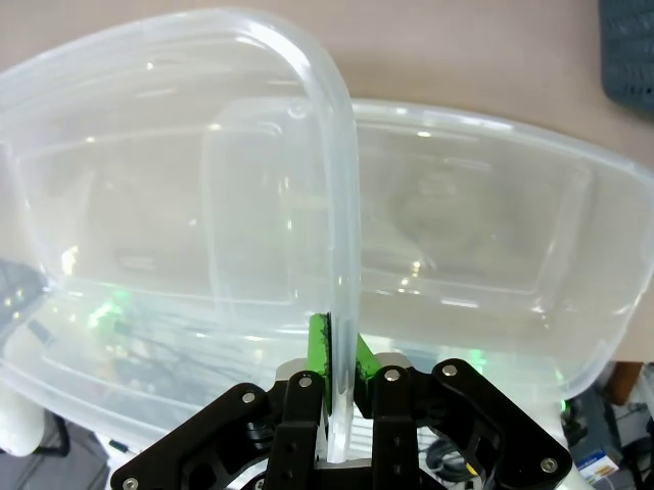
Q1. Give me the range from the camera to point (439, 144). I need it in mm. Answer in JSON.
A1. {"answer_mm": 288}

Q2. Please tell me the depth of point (476, 96) as seen from the camera. I need it in mm. Answer in JSON.
A2. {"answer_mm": 264}

Q3. Figure out whether point (527, 58) or point (536, 192) is nearer the camera. Answer in JSON.
A3. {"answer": "point (527, 58)"}

Q4. the camera and point (584, 283) less than 100 mm apart? Answer in JSON.
A4. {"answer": false}

Q5. Determine the distance from point (476, 96) to point (527, 58). I need it in mm. Answer in JSON.
A5. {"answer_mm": 56}

Q6. What's the distance between point (594, 210) and point (596, 194) in mm? Answer in JSON.
A6. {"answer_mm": 16}

